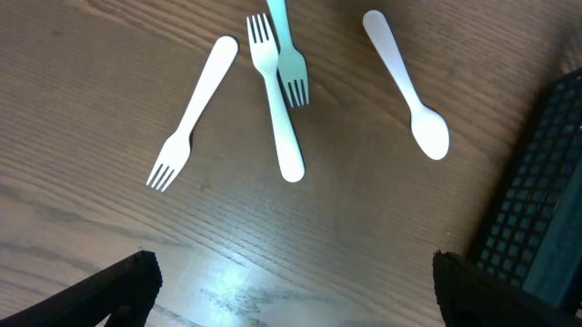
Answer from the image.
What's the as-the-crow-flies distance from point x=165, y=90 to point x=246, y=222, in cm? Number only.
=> 15.1
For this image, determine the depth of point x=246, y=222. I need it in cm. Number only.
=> 28.7
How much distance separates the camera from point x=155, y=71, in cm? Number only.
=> 28.6
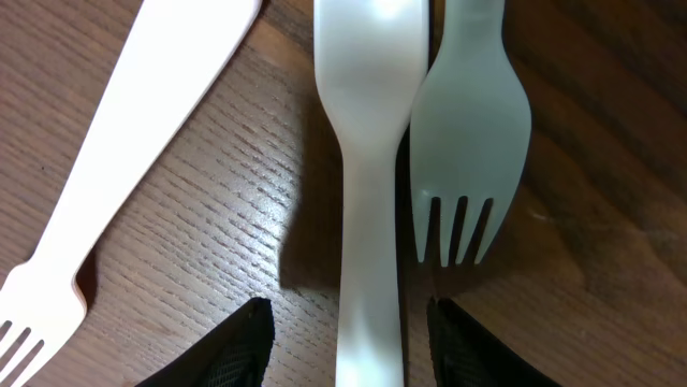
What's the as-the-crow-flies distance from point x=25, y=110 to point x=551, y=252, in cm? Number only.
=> 15.1
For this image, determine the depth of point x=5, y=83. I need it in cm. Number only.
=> 9.4
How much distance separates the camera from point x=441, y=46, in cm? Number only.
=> 7.8
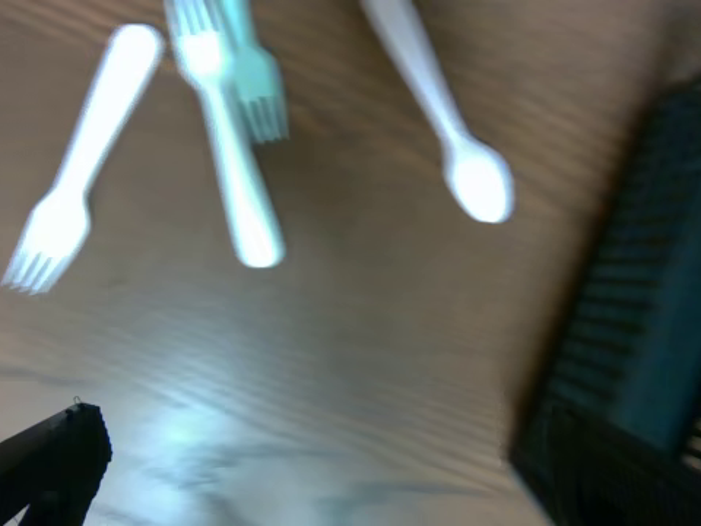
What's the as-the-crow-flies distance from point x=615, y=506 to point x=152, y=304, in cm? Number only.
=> 24.7
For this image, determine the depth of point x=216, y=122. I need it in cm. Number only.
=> 27.0
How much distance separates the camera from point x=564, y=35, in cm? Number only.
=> 30.6
